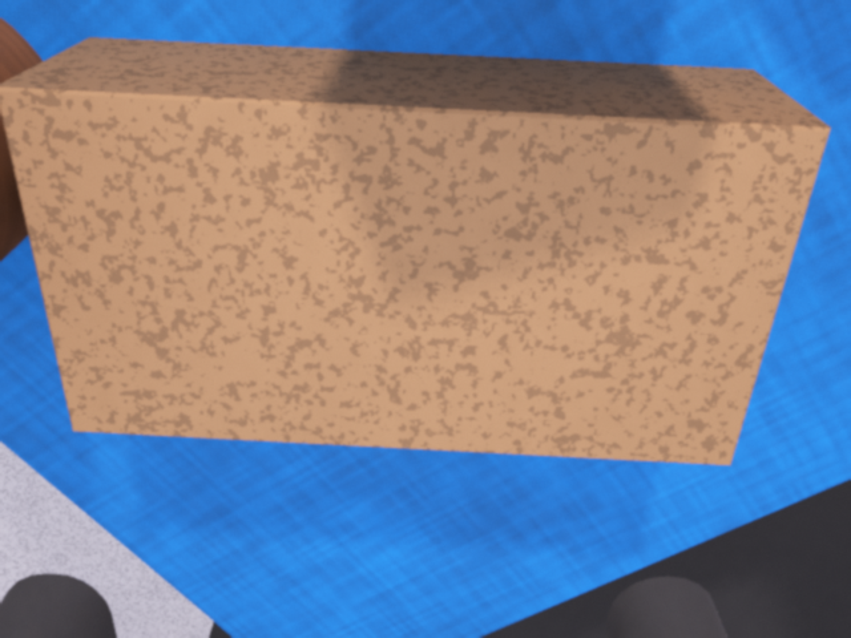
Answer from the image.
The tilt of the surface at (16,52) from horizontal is 89°.
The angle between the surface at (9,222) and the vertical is 1°.
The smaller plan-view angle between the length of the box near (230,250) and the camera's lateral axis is 2°.
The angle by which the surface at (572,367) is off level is 0°.
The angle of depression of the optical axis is 60°.
